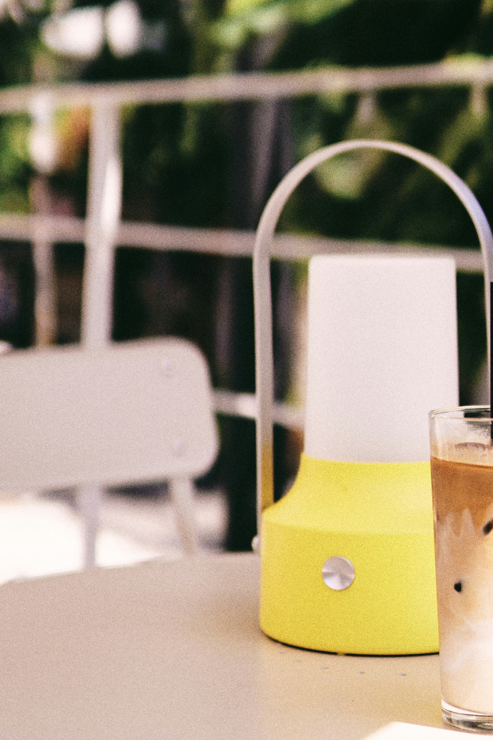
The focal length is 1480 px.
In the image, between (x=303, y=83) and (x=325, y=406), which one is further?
(x=303, y=83)

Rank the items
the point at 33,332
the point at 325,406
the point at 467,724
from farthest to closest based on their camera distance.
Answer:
the point at 33,332 → the point at 325,406 → the point at 467,724

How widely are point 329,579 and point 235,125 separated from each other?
366 cm

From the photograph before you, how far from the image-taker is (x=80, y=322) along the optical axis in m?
10.2

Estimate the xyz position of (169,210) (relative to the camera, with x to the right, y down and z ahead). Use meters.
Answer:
(-0.33, -0.68, 6.35)

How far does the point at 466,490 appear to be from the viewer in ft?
2.25

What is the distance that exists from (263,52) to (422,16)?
3.68ft

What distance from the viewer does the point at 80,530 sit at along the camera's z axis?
10.3ft

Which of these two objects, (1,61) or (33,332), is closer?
(1,61)

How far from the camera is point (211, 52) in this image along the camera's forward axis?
540cm

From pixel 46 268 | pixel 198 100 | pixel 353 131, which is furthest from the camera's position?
pixel 46 268

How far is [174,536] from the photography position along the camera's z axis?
12.1 feet

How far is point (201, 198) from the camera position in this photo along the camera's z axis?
5921 millimetres

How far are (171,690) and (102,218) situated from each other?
2247 mm

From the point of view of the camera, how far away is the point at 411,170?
314 centimetres

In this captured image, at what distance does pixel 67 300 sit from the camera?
10.4 meters

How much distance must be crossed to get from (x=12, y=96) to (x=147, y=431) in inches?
83.8

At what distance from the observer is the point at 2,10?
5.11m

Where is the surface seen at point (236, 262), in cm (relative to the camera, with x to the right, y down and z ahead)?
(-3, -29, 402)

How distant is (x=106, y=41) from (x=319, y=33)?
3201mm

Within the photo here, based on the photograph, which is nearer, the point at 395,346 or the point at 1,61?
the point at 395,346

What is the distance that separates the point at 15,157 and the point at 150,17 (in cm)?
192

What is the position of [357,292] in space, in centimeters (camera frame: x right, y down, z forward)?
(6, -4, 83)
